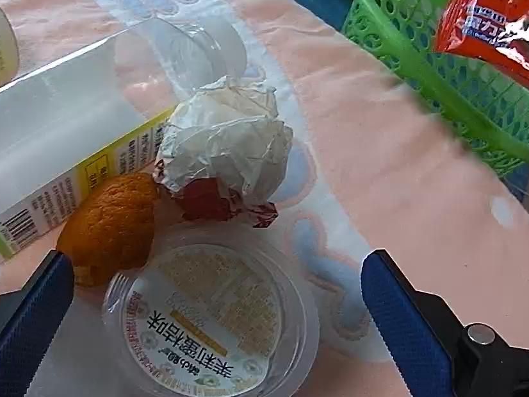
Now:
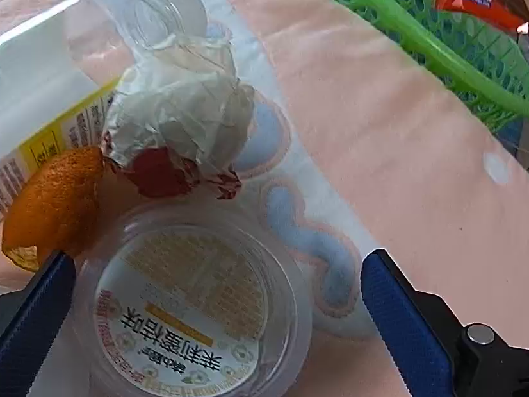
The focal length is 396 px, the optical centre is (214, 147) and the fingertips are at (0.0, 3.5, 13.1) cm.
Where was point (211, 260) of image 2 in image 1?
[234, 279]
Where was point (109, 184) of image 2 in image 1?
[160, 208]
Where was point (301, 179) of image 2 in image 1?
[325, 214]
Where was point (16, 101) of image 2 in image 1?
[64, 121]
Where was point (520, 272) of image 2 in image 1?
[520, 308]
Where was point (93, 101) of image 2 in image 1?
[144, 130]
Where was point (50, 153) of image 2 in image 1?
[102, 175]
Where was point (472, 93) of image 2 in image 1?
[483, 139]
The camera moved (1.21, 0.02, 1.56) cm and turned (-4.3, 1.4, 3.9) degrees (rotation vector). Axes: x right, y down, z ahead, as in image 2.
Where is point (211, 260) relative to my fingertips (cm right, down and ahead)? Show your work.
Same point in image 1: (234, 279)
Lens distortion: too large to triangulate
Depth ≈ 12.0 cm
Right of the camera = (x - centre x) × depth / focal length = (211 - 214) × 12.0 / 396 = -0.1 cm
Down from the camera = (y - centre y) × depth / focal length = (260 - 147) × 12.0 / 396 = 3.4 cm
Offset = (right, down, depth) - fingertips = (-0.1, 3.4, 12.0) - (0.0, 3.5, 13.1) = (-0.1, -0.1, -1.1) cm
Between the fingers? yes
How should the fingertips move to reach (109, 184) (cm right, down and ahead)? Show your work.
Same point in image 1: (160, 208)
Lens distortion: small
Without the rotation = (160, 208) rotated by (4.3, -1.4, -3.9) degrees = (154, 182)
Shift in x = 154 - 109 = 45 px
Pixels from centre = 154 - 214 = -60 px
Depth = (focal length × move right - pixels from centre × move ahead) / shift = (396 × 1.21 - (-60) × 1.56) / 45 = (479.16 - (-93.6)) / 45 = 572.76 / 45 = 12.7 cm
Right of the camera = (x - centre x) × depth / focal length = (109 - 214) × 12.7 / 396 = -3.4 cm
Down from the camera = (y - centre y) × depth / focal length = (184 - 147) × 12.7 / 396 = 1.2 cm
Offset = (right, down, depth) - fingertips = (-3.4, 1.2, 12.7) - (0.0, 3.5, 13.1) = (-3.4, -2.3, -0.4) cm
Between the fingers? no
